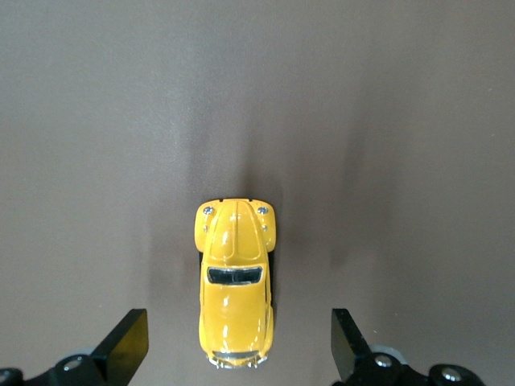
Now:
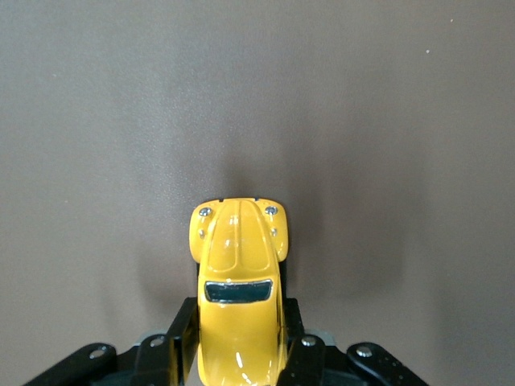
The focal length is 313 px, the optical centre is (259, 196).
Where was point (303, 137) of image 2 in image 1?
[275, 375]
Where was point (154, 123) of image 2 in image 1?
[168, 349]
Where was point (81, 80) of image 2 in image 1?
[120, 312]
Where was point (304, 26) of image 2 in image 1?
[291, 305]
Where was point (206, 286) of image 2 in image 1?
moved
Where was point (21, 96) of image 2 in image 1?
[72, 315]
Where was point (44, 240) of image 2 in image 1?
out of view
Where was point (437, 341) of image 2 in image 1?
out of view
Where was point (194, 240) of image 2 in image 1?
moved
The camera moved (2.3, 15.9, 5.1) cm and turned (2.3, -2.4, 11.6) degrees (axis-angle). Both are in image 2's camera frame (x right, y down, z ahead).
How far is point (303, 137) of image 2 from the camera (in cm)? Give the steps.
In image 1: (275, 375)
Lens distortion: small
Without the rotation = (275, 375) rotated by (-2.3, 2.4, -11.6) degrees = (327, 385)
Shift in y = 385 - 137 = 248 px
Pixels from centre = 385 - 196 = 189 px
Depth = (focal length · move down - pixels from centre · move ahead) / shift = (313 · 15.9 - 189 · 5.1) / 248 = (4976.7 - 963.9) / 248 = 4012.8 / 248 = 16.2 cm
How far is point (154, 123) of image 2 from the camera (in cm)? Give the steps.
In image 1: (168, 349)
Lens distortion: small
Without the rotation = (168, 349) rotated by (-2.3, 2.4, -11.6) degrees = (214, 378)
Shift in y = 378 - 123 = 255 px
Pixels from centre = 378 - 196 = 182 px
Depth = (focal length · move down - pixels from centre · move ahead) / shift = (313 · 15.9 - 182 · 5.1) / 255 = (4976.7 - 928.2) / 255 = 4048.5 / 255 = 15.9 cm
